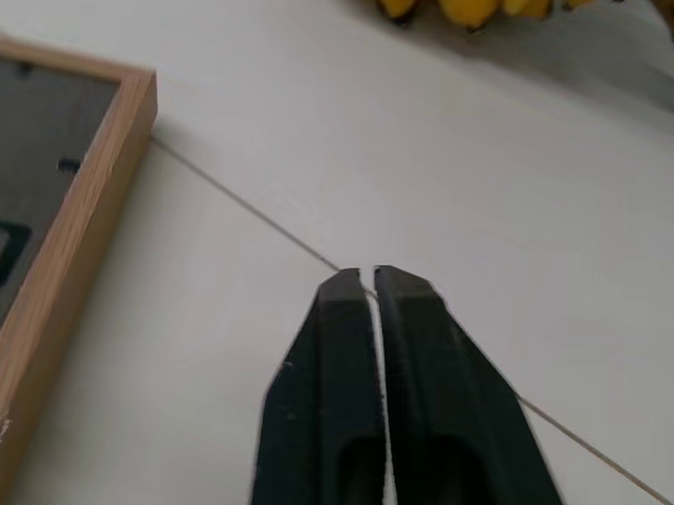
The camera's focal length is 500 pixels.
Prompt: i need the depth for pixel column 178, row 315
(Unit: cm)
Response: approximately 14.9 centimetres

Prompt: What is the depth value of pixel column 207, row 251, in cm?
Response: approximately 16.5 centimetres

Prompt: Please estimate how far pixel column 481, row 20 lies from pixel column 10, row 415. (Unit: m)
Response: approximately 0.261 metres

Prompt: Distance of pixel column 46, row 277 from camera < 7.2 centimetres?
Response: no

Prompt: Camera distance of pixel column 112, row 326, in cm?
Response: approximately 14.2 centimetres

